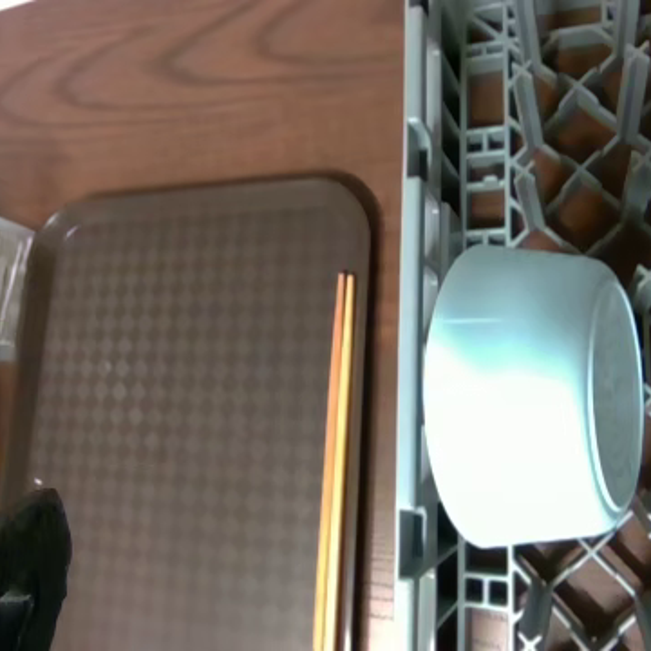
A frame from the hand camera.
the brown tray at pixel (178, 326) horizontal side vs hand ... left
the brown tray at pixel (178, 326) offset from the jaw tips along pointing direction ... 323 mm
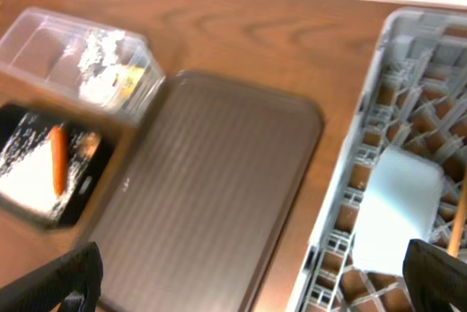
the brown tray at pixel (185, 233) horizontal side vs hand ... left
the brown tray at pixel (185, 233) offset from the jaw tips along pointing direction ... 280 mm
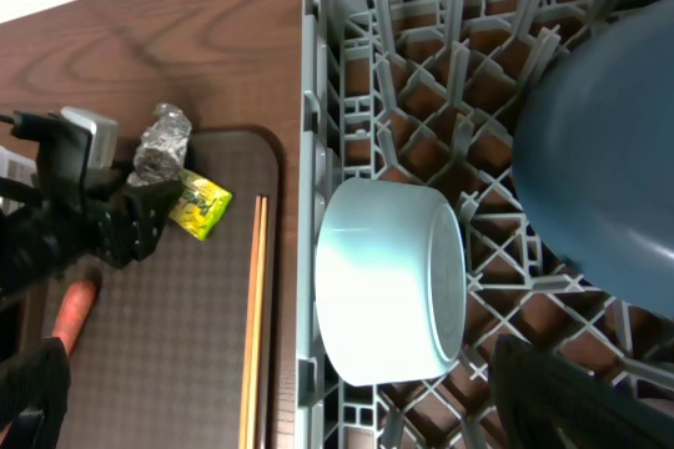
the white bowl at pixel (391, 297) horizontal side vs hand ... right
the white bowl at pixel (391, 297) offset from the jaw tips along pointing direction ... 80 mm
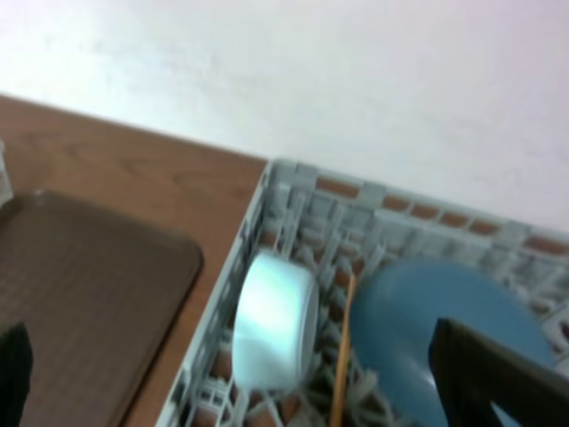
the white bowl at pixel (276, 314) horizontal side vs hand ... right
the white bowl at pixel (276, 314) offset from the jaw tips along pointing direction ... 159 mm
